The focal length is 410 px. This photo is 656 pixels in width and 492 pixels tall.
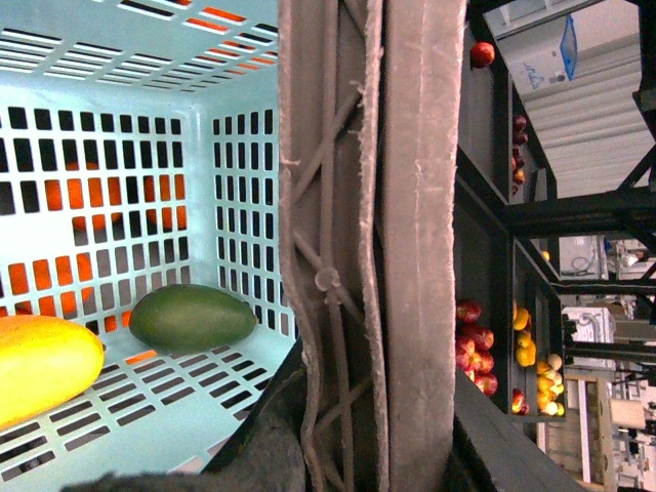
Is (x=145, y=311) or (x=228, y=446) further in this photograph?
(x=145, y=311)

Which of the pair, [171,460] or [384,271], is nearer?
[384,271]

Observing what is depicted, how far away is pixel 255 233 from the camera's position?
342 mm

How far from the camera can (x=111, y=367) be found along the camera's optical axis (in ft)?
1.002

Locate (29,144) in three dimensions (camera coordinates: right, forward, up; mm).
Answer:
(-196, 267, 71)

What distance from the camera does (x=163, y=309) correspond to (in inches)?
12.60

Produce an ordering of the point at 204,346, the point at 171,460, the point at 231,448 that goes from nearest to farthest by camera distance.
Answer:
the point at 231,448 → the point at 171,460 → the point at 204,346

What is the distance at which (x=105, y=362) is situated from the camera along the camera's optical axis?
308mm

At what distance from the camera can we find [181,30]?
0.205m

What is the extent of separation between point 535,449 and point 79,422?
283 millimetres

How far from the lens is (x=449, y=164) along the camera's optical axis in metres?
0.070

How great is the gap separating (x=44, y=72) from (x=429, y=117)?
28.2cm

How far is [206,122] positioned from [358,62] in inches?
12.01

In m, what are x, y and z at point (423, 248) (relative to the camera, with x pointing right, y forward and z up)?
(0.017, 0.070, 0.001)

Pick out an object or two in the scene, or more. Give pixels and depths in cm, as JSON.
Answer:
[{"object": "brown-grey handle", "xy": [395, 247], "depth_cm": 7.0}]

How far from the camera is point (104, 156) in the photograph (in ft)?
0.990

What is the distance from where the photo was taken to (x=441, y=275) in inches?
2.79

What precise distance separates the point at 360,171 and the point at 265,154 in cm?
24.8
